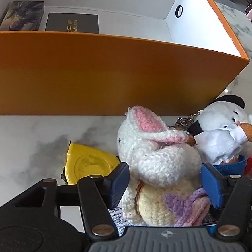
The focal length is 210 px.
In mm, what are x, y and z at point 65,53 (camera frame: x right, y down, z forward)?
(-49, -55, 155)

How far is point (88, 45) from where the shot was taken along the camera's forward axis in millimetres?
152

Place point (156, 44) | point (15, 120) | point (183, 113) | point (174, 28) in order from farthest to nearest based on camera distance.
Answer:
point (174, 28) > point (183, 113) > point (15, 120) > point (156, 44)

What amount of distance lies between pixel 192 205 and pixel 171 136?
0.167ft

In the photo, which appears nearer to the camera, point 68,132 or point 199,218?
point 199,218

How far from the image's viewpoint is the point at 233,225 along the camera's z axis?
5.8 centimetres

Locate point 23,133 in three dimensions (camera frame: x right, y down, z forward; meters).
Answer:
(-0.114, 0.009, 0.218)

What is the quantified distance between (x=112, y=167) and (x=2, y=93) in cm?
13.1

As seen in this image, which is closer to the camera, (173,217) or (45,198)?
(45,198)

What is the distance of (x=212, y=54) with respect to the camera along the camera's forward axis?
0.176 metres

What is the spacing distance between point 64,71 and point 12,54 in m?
0.049

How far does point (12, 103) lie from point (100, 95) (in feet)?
0.312

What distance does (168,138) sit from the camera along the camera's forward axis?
148 millimetres

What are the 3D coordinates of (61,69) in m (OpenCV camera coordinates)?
(-0.055, -0.046, 0.171)

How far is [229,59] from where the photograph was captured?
185mm

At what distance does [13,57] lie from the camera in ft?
0.486

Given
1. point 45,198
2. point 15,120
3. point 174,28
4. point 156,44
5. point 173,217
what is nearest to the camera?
point 45,198

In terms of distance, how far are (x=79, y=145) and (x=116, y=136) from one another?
0.051m

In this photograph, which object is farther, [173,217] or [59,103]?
[59,103]

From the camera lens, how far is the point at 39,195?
0.089 metres

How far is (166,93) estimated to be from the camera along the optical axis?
0.227 meters

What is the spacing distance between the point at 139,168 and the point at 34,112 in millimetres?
147

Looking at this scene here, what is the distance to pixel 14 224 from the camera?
2.46 inches
